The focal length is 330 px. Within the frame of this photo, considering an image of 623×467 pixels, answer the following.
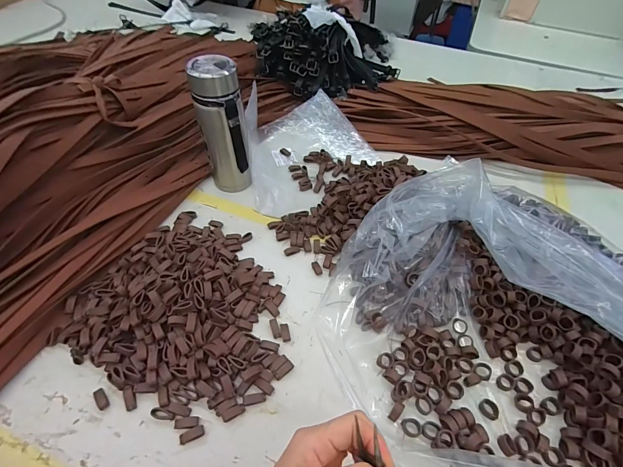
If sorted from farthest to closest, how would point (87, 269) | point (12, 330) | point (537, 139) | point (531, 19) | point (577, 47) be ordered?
point (531, 19)
point (577, 47)
point (537, 139)
point (87, 269)
point (12, 330)

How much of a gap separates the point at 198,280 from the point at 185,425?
161mm

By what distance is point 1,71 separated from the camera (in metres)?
0.53

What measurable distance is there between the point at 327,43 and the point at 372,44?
272mm

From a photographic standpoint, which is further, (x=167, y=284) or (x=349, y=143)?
(x=349, y=143)

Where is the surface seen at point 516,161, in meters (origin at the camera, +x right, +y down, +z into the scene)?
(0.381, -0.134, 0.608)

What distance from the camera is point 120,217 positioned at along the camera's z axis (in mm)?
489

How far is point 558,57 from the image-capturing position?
1.02 meters

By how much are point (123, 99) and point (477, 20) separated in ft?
3.94

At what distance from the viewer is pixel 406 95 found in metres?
0.71

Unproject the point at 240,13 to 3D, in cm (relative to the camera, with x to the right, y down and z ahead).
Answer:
(-23.7, -73.8, 110.9)

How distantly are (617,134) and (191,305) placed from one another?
0.74m

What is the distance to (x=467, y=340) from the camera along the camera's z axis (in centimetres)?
39.8

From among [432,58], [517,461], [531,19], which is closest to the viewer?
[517,461]

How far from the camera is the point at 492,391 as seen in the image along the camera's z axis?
0.37 metres

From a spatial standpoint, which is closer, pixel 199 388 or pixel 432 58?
pixel 199 388

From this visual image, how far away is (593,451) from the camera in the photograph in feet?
1.03

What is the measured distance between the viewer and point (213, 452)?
32.0 centimetres

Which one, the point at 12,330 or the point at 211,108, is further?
the point at 211,108

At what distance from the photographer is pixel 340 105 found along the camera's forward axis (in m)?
0.71

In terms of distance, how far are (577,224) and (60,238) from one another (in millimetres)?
742

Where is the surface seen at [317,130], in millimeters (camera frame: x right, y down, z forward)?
(12, -212, 675)

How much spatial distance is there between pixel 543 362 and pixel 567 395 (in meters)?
0.05
